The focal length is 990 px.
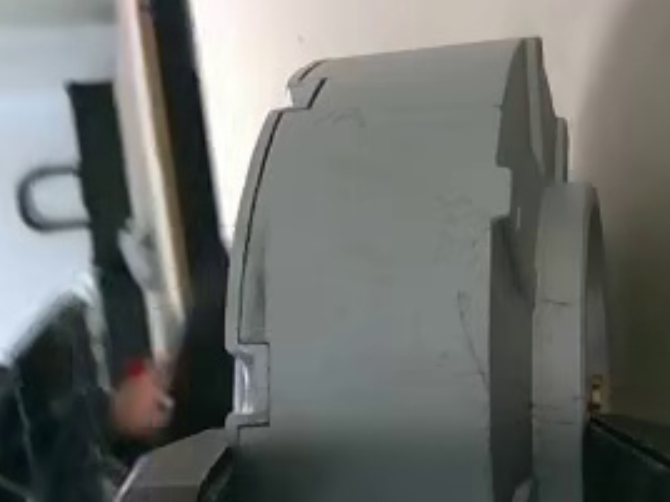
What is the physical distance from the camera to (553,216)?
100mm

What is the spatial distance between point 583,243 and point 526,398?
18 millimetres

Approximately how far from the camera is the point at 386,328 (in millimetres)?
86

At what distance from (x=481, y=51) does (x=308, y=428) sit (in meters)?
0.044

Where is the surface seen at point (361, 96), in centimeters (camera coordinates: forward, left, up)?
(10.1, -0.3, 1.5)

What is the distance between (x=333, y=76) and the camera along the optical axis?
106 mm

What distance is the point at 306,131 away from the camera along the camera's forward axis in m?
0.099

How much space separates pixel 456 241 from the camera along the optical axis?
0.285 feet

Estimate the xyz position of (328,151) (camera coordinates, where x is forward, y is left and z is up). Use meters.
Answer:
(0.097, 0.001, 0.010)

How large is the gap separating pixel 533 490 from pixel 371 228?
0.028m

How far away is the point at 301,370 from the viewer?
87 millimetres

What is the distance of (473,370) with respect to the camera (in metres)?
0.082

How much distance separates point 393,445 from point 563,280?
24 millimetres

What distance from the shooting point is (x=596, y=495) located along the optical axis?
0.089m

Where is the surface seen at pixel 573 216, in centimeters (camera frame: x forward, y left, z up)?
(10.0, -2.4, 0.3)

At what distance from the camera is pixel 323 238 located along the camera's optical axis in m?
0.091
